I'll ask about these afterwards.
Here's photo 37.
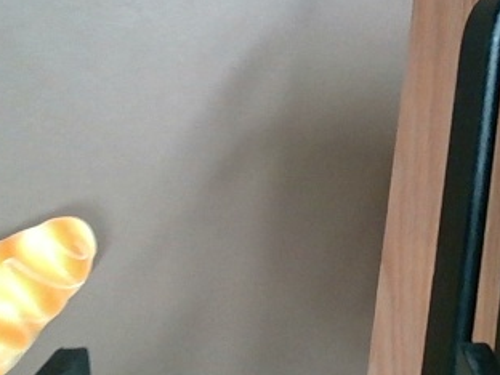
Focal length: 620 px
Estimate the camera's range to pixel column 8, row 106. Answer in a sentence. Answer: The camera is separated from pixel column 8, row 106 by 37.7 cm.
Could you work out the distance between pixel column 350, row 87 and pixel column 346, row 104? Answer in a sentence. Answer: The straight-line distance between pixel column 350, row 87 and pixel column 346, row 104 is 1.3 cm.
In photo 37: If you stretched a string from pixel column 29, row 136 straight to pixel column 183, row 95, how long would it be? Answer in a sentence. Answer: The straight-line distance between pixel column 29, row 136 and pixel column 183, row 95 is 9.4 cm.
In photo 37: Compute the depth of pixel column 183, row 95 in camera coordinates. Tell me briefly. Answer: The camera depth at pixel column 183, row 95 is 40.2 cm.
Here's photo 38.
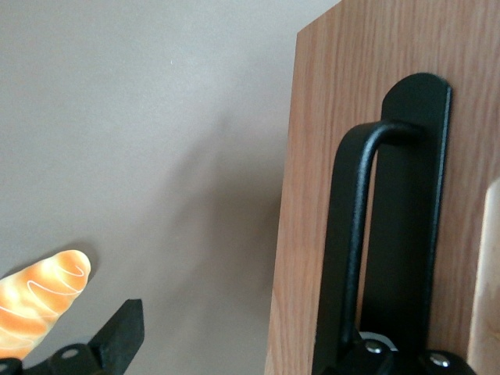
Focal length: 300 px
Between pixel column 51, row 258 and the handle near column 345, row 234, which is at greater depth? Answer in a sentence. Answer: In this photo, of pixel column 51, row 258 and the handle near column 345, row 234, the more distant one is pixel column 51, row 258.
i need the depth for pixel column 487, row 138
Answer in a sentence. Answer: Seen from the camera, pixel column 487, row 138 lies at a depth of 9.9 cm.
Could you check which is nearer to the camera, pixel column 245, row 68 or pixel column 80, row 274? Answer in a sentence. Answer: From the camera's viewpoint, the closer of pixel column 245, row 68 and pixel column 80, row 274 is pixel column 80, row 274.
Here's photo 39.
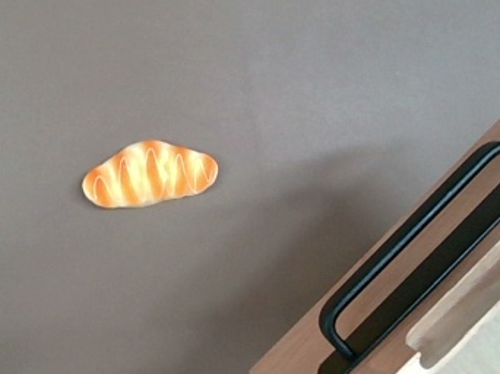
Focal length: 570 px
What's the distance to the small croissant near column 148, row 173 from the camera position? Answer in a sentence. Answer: The estimated depth of the small croissant near column 148, row 173 from the camera is 56.8 cm.
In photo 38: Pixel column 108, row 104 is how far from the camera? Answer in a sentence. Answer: Pixel column 108, row 104 appears at a camera distance of 30.3 cm.
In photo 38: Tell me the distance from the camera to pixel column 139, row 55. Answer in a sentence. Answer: In camera coordinates, pixel column 139, row 55 has a depth of 31.1 cm.
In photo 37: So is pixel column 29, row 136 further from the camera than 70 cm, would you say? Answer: No.
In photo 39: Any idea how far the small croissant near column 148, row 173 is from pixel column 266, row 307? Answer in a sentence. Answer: A string stretched from the small croissant near column 148, row 173 to pixel column 266, row 307 would measure 19.3 cm.
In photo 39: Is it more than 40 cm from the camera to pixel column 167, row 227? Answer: Yes.
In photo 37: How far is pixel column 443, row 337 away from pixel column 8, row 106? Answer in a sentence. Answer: A string stretched from pixel column 443, row 337 to pixel column 8, row 106 would measure 29.5 cm.
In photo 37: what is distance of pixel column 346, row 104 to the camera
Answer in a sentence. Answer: The camera sees pixel column 346, row 104 at a depth of 43.2 cm.
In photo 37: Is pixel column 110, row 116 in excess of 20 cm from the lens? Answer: Yes.
